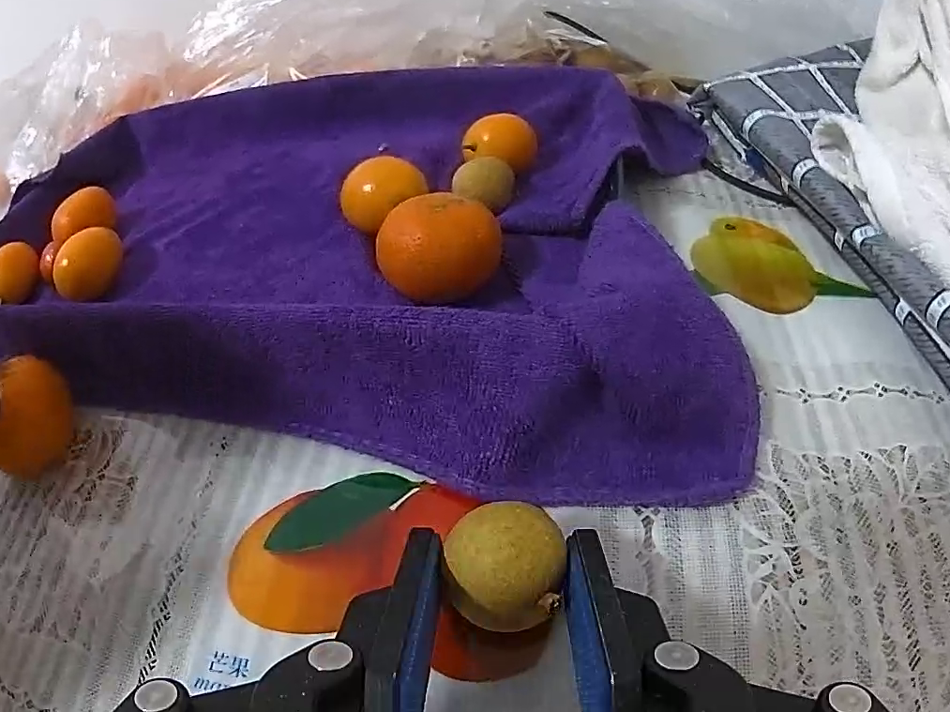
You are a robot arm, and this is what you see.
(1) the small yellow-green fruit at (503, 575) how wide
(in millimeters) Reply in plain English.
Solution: The width across the small yellow-green fruit at (503, 575) works out to 24 millimetres.
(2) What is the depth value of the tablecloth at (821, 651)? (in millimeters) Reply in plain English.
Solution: The scene depth at the tablecloth at (821, 651) is 110 millimetres.
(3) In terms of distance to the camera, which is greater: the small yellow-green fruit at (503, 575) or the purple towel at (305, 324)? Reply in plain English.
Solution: Checking the small yellow-green fruit at (503, 575) against the purple towel at (305, 324), the farther from the camera turns out to be the purple towel.
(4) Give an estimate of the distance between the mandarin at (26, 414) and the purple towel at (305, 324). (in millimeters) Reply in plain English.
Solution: The 3D distance between the mandarin at (26, 414) and the purple towel at (305, 324) comes to 107 millimetres.
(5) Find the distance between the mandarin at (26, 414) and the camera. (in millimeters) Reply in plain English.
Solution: The range from the camera to the mandarin at (26, 414) is 140 millimetres.
